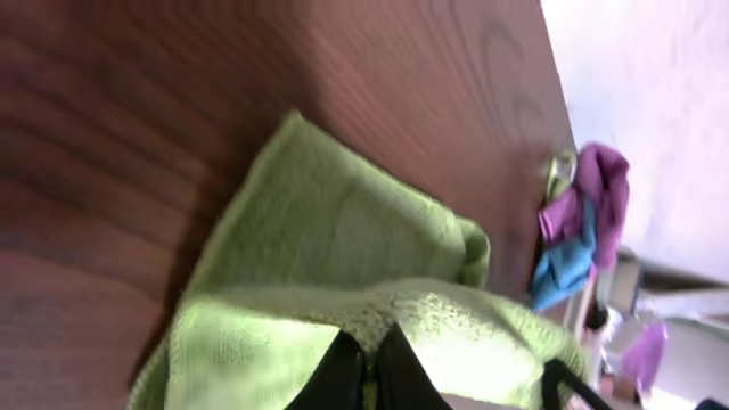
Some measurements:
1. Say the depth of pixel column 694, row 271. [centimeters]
112.9
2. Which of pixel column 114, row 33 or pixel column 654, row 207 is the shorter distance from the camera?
pixel column 114, row 33
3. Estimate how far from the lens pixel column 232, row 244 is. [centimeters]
14.7
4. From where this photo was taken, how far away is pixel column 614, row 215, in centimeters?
46.7
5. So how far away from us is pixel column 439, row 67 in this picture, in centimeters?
24.6
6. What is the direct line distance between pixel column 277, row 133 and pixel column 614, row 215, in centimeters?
47.1
